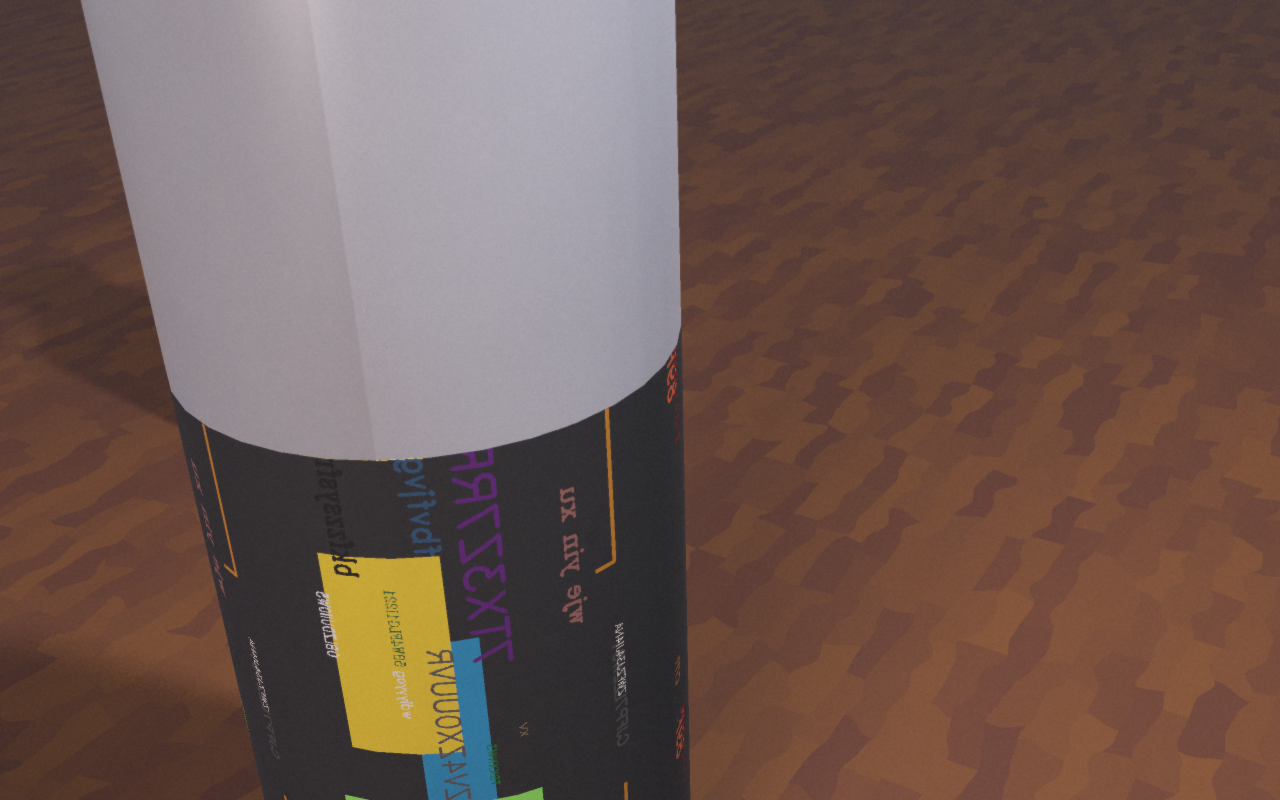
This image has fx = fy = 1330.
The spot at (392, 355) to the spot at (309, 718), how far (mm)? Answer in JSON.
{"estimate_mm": 75}
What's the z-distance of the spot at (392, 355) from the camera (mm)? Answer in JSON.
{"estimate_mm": 186}
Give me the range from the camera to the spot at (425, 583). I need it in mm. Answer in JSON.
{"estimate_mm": 205}
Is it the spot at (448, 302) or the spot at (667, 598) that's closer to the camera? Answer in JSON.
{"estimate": "spot at (448, 302)"}
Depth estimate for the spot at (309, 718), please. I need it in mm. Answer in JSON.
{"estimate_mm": 225}
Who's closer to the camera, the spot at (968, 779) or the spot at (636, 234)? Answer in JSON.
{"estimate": "spot at (636, 234)"}
